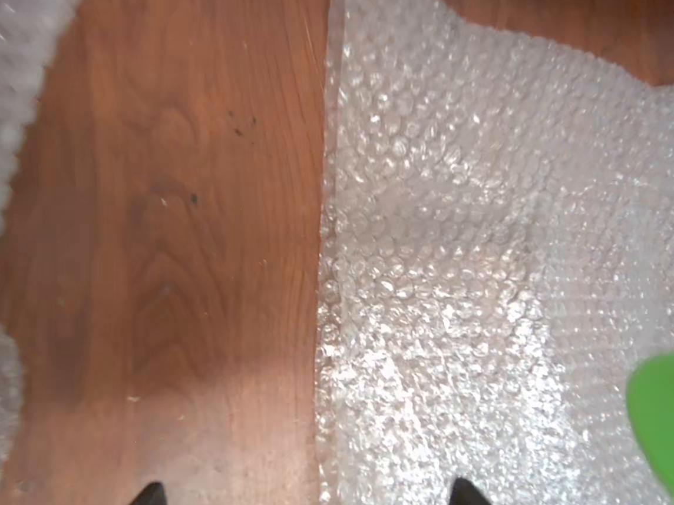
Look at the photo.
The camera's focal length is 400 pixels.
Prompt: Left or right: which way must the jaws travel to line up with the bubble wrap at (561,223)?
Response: Right.

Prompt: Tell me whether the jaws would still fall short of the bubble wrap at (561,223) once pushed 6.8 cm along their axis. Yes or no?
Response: Yes.

